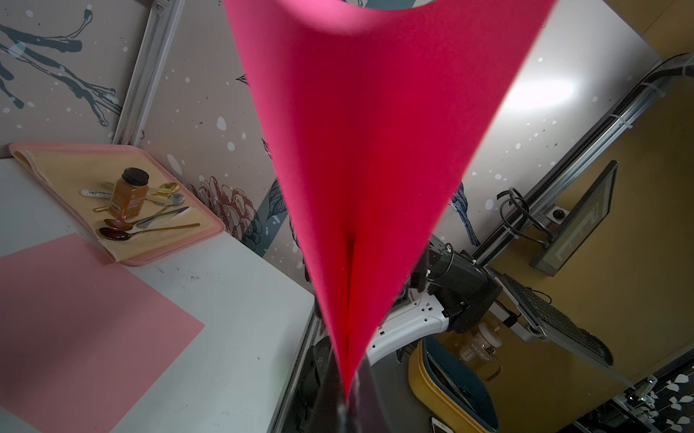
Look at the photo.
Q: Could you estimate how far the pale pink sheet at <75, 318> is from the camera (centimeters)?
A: 37.3cm from the camera.
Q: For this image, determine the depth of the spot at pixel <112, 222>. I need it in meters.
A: Maybe 0.512m.
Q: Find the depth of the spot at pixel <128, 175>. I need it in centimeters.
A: Around 50.7cm.
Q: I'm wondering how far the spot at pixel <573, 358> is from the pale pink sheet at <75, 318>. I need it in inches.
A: ~48.4in
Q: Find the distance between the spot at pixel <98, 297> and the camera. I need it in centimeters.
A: 41.1cm.
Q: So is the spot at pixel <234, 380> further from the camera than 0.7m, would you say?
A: No.
